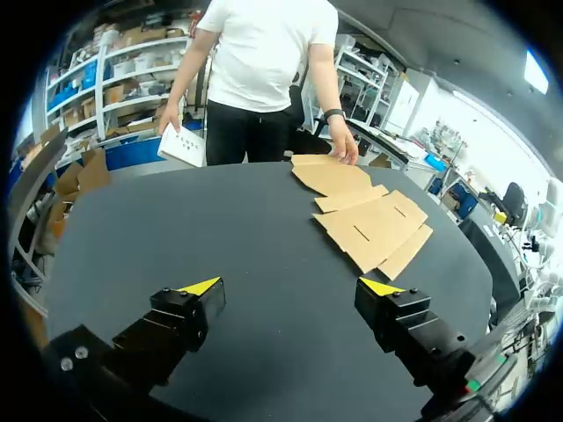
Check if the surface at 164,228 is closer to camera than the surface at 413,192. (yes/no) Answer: Yes
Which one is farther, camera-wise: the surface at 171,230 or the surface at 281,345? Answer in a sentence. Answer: The surface at 171,230 is more distant.
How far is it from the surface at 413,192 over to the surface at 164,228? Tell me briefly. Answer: Roughly 78.4 cm in a straight line.
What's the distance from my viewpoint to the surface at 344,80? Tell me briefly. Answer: Approximately 226.9 cm.
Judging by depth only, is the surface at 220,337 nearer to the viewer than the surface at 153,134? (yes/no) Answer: Yes
